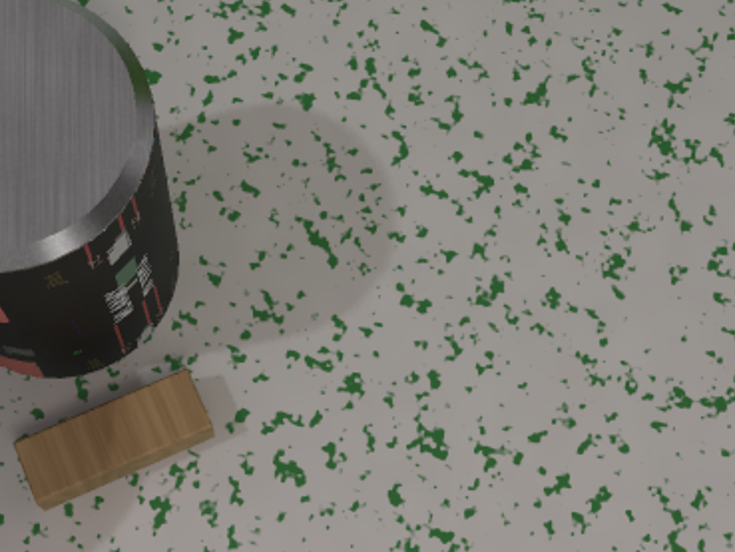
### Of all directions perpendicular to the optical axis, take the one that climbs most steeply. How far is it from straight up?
71°

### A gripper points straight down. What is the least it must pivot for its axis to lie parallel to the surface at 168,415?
90°

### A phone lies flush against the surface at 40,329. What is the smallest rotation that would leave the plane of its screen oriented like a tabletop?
90°

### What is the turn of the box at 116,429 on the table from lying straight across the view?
25°

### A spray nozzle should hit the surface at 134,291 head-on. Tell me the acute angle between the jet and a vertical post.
90°

